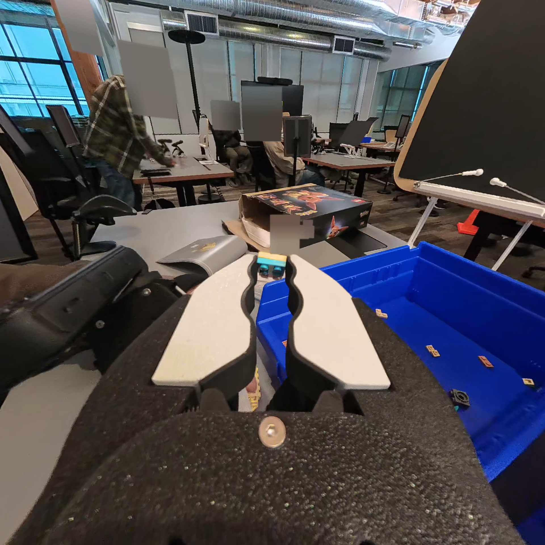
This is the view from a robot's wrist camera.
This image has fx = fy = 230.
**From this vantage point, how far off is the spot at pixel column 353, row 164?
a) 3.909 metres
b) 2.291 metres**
b

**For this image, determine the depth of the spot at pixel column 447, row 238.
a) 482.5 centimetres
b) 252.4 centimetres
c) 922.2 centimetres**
b

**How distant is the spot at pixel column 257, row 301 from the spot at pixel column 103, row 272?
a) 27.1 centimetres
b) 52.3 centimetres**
a

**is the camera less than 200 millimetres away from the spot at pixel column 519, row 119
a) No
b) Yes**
a

